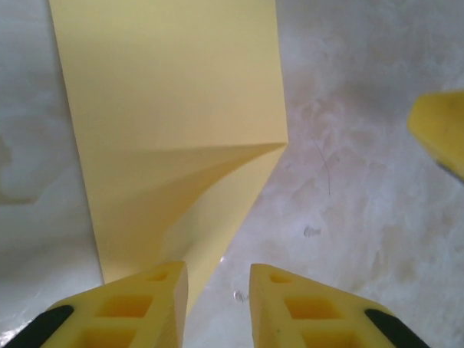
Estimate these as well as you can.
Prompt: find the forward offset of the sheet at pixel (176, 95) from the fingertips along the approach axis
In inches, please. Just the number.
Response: 2.1

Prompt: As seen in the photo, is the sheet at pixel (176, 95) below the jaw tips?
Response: no

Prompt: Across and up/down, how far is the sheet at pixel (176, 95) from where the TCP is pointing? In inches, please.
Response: 0.7 to the left, 1.7 up

